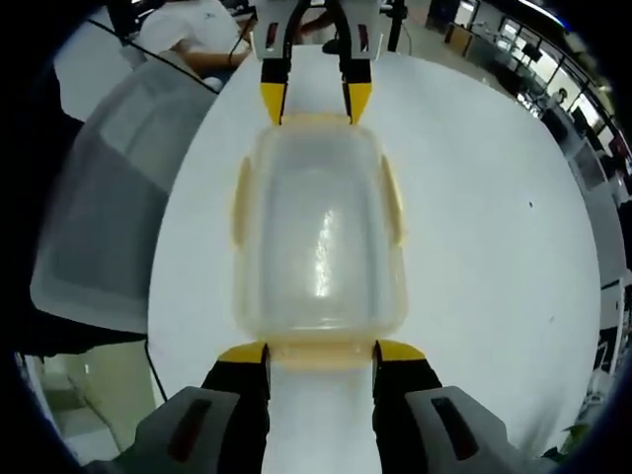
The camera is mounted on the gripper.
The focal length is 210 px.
How far from the camera would you say point (492, 194) is?

9.0 inches

Is the distance from the camera to point (265, 80) greater than the distance to point (454, 176)?

no

Tell me the distance between point (309, 280) and point (231, 194).

5.6 inches

Relative to the camera, is point (231, 194) farther off than point (309, 280)?

yes

Figure out whether point (300, 301) or point (249, 128) is nearer the camera.

point (300, 301)

